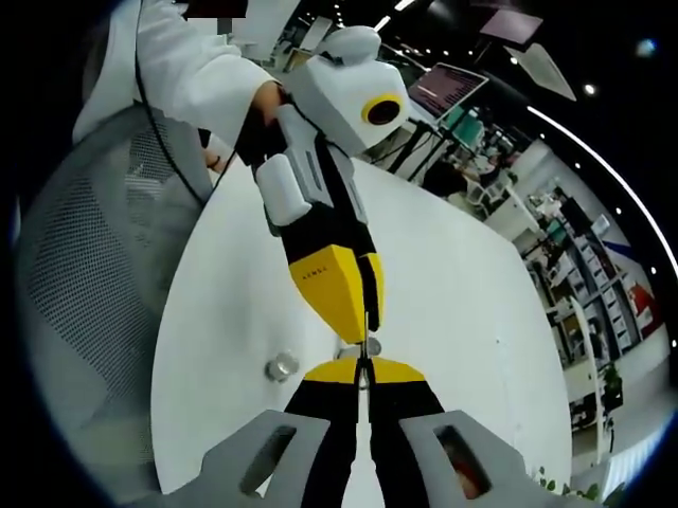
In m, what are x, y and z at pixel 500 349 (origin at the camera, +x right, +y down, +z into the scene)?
(0.328, 0.200, 0.392)

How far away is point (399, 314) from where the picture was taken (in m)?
0.321

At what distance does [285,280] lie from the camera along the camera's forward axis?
0.266 metres

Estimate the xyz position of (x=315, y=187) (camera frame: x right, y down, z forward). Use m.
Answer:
(-0.018, -0.034, 0.102)

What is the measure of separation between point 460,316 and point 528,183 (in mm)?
5490

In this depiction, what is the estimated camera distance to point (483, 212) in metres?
3.245

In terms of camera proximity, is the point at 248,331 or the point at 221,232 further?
the point at 221,232

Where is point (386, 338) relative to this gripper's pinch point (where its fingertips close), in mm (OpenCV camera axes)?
(41, 43, 159)

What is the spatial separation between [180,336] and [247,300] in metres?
0.088

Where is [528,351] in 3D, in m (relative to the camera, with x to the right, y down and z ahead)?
(0.496, 0.261, 0.453)

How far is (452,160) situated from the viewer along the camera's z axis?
209.2 cm

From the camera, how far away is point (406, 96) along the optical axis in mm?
114

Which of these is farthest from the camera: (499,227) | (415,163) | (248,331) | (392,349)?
(499,227)

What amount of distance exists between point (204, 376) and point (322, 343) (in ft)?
0.446

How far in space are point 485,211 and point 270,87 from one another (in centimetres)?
390.4

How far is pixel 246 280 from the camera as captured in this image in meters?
0.240

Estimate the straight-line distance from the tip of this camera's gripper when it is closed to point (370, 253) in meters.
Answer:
0.067

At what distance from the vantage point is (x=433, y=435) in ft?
0.149

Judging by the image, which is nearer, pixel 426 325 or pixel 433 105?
pixel 426 325

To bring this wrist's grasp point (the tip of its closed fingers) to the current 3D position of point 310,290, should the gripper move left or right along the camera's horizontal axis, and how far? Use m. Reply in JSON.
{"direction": "left", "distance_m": 0.023}

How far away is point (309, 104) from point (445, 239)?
19.76 inches

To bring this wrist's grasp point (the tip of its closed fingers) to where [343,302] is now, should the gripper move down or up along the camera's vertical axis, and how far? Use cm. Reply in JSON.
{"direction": "up", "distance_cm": 4.3}

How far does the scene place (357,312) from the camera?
0.102 m

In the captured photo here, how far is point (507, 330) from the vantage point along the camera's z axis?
45.1 cm

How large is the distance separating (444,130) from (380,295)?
200.6 centimetres

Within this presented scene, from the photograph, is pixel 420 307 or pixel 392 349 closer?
pixel 392 349

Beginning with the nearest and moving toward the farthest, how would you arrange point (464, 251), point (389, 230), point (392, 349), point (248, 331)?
point (248, 331), point (392, 349), point (389, 230), point (464, 251)
